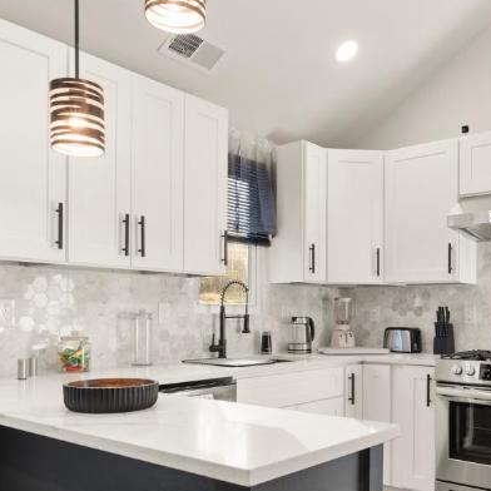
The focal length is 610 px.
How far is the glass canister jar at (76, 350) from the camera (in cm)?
302.1
